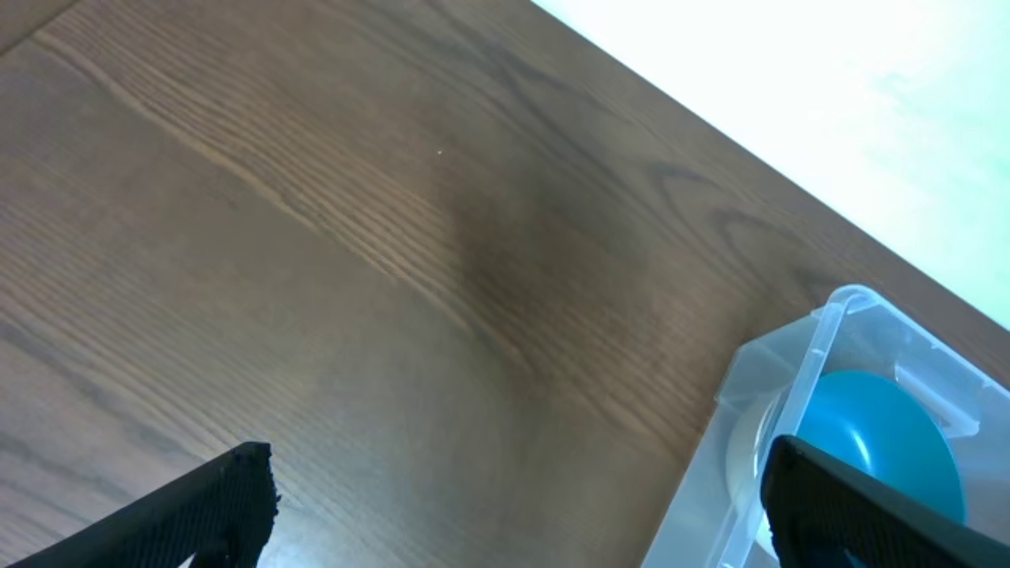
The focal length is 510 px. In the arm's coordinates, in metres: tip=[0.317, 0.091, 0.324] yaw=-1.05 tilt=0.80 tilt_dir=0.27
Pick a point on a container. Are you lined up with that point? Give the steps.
Container: pixel (857, 336)
Where the gripper would land if lowered straight down: (399, 451)
Gap right in the picture ~ 0.351 m
Gap up in the picture ~ 0.091 m
Picture right, in the arm's axes = (cos(yaw), sin(yaw)) = (cos(-1.05), sin(-1.05)) = (0.498, -0.867)
Picture up, in the arm's axes = (-sin(yaw), cos(yaw)) = (0.867, 0.498)
Move = gap right * picture right + gap up * picture up = 0.351 * (0.498, -0.867) + 0.091 * (0.867, 0.498) = (0.254, -0.259) m
Goal = tip + move = (0.317, 0.091) + (0.254, -0.259) = (0.571, -0.168) m
Distance to move = sqrt(0.254**2 + (-0.259)**2) = 0.363 m
Lined up (within 0.02 m)? 0.363 >= 0.02, so no
